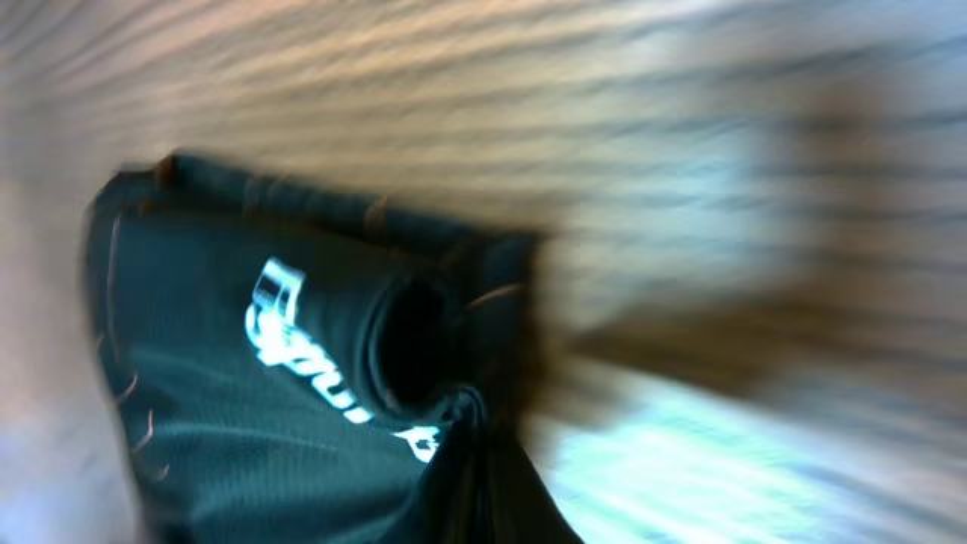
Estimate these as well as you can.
Lining the jaws up with the black garment at pixel x=307, y=364 requires a translation of 4.0 centimetres to the left and 0.4 centimetres up.
To be level with the black garment at pixel x=307, y=364, the gripper must still advance 2.2 centimetres.
